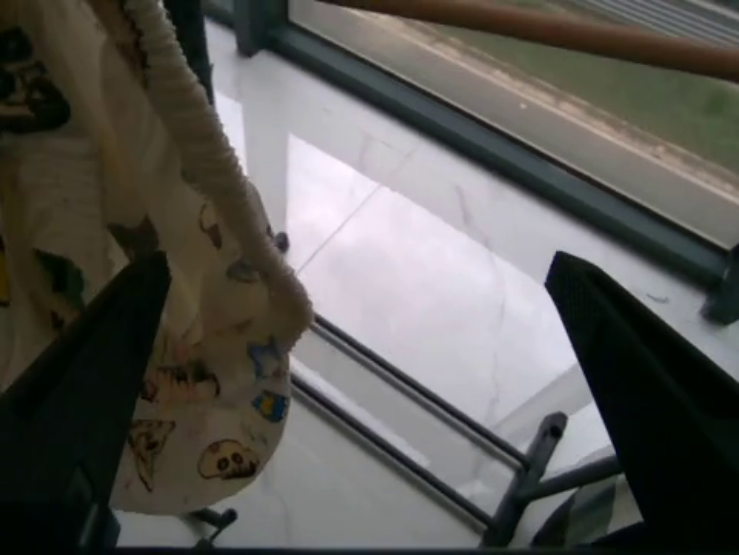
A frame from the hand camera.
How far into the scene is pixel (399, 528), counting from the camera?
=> The depth is 93.4 centimetres.
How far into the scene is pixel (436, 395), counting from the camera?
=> The depth is 104.6 centimetres.
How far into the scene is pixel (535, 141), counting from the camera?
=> The depth is 133.1 centimetres.
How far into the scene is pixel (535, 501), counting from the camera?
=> The depth is 90.8 centimetres.
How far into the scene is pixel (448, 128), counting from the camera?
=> The depth is 134.6 centimetres.
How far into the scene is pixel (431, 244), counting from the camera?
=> The depth is 122.5 centimetres.
